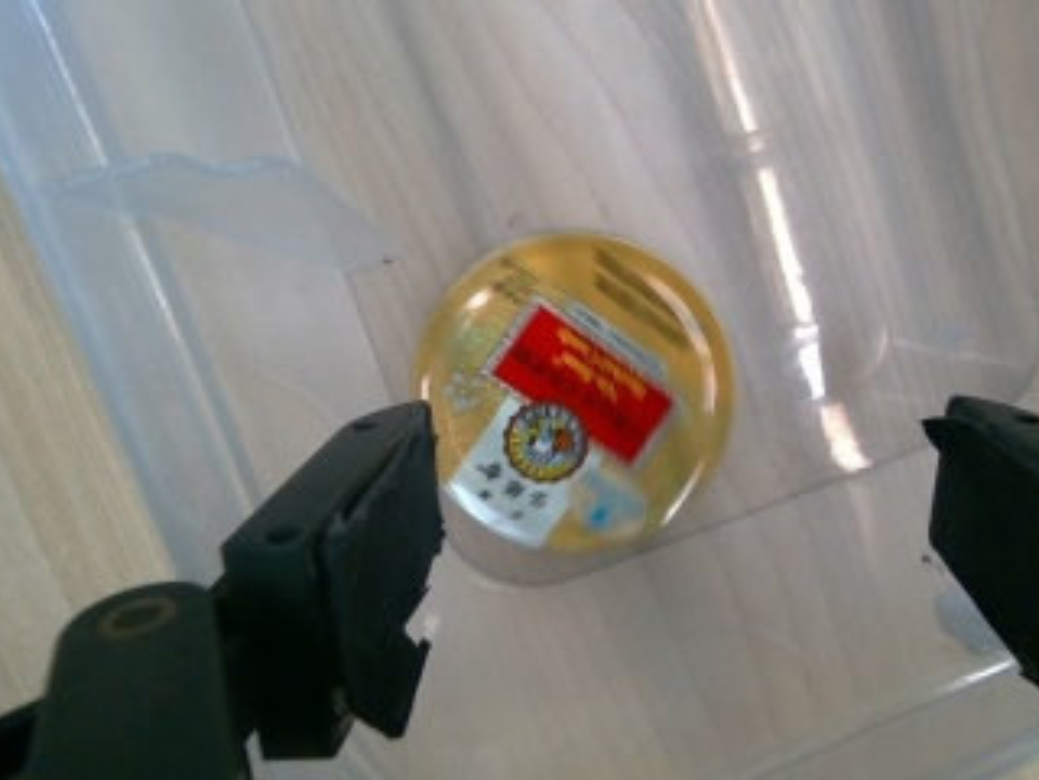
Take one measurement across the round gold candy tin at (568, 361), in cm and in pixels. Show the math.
Physical size ≈ 7.1 cm
Edge pixels: (534, 237), (619, 541)
Size in pixels = √((619 − 534)² + (541 − 237)²) = 316 px
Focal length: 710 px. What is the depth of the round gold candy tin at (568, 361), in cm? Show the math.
Distance = focal length × physical size ÷ size in pixels = 710 × 7.1 ÷ 316 = 16.0 cm
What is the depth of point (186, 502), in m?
0.169
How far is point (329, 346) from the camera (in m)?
0.171
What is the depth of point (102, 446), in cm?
16.6
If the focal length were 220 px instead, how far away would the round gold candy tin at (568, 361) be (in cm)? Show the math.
Distance = focal length × physical size ÷ size in pixels = 220 × 7.1 ÷ 316 = 4.9 cm
